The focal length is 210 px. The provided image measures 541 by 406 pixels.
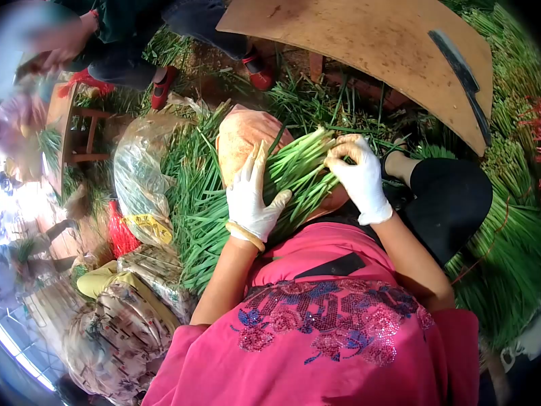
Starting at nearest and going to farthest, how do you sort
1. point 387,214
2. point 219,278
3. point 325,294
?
point 325,294, point 387,214, point 219,278

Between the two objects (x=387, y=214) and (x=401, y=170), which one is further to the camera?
(x=401, y=170)

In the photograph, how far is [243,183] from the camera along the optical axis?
0.33m

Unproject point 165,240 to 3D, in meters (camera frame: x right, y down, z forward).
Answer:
(-0.443, 0.158, 0.790)

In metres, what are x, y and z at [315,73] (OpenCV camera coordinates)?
(0.157, -0.441, 0.601)

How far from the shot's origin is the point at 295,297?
0.21 metres

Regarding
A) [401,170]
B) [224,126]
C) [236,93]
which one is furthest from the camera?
[236,93]

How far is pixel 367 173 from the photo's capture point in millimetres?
277

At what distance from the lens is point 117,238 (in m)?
1.03

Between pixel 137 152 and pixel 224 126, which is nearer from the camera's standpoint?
pixel 224 126

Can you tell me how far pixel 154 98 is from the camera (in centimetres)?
82.2

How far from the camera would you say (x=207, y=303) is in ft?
1.02

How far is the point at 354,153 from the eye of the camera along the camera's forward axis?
28.0 cm

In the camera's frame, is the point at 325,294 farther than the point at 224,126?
No

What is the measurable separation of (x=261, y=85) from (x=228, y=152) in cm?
47.7

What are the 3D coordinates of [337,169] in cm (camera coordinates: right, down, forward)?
(10.1, -5.0, 29.8)

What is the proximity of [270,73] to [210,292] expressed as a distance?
766 mm

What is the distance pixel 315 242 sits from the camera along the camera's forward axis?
13.03 inches

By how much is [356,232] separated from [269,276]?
0.557 ft

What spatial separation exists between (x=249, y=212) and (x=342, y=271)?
0.17 m

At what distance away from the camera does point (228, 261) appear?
326 millimetres

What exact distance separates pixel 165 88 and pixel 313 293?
1020mm

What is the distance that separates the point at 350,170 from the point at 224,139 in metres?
0.25
